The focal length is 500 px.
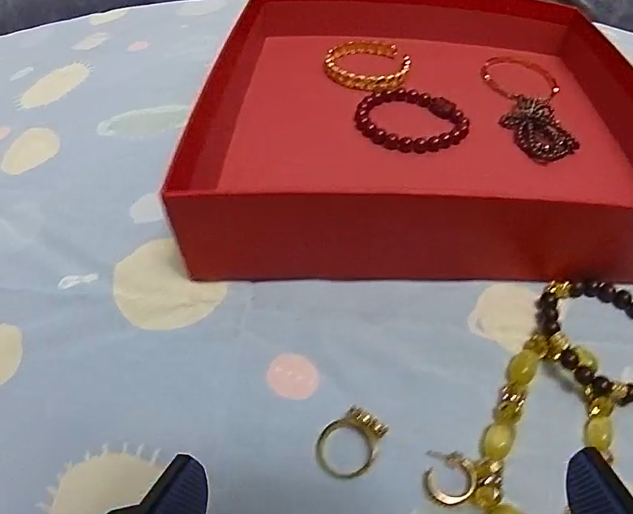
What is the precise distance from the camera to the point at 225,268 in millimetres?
199

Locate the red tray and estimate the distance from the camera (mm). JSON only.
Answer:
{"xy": [447, 250], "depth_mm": 186}

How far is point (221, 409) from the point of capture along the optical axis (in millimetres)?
169

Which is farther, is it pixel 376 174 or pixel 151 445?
pixel 376 174

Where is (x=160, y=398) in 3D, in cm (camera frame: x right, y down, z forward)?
(-5.8, 5.0, 17.2)

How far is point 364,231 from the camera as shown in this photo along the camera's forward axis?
18.0 cm

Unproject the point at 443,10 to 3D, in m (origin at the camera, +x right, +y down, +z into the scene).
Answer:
(0.088, -0.188, 0.333)

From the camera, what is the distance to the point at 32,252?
0.224 meters

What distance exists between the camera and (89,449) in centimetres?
15.9

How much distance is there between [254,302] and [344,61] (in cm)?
20.5

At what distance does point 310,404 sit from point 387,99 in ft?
0.650

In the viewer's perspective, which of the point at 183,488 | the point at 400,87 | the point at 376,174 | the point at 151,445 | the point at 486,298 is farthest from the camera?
the point at 400,87

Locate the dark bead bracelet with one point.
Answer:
[614,339]

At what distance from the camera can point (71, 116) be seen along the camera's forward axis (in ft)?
1.003

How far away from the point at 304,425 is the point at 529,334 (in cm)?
9.5

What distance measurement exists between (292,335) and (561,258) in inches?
4.41

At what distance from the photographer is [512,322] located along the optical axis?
18.6cm

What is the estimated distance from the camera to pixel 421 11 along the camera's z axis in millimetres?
335

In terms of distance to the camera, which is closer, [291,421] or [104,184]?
[291,421]
